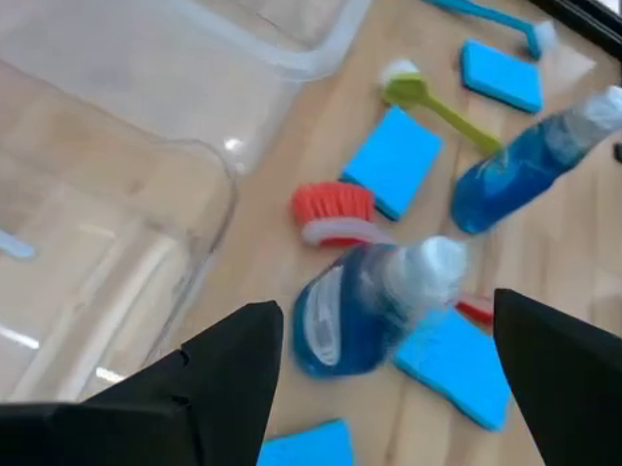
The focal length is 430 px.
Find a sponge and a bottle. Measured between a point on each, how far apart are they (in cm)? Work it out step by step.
Sponge: at (445, 354), depth: about 33.3 cm
Bottle: at (502, 184), depth: about 35.0 cm
Difference across the image: about 14.3 cm
Depth difference = 35.0 - 33.3 = 1.7 cm
Straight-line distance = sqrt(difference across the image^2 + depth difference^2) = sqrt(14.3^2 + 1.7^2) = 14.4 cm
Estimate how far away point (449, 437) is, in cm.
32.4
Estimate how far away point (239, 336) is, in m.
0.080
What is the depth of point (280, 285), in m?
0.320
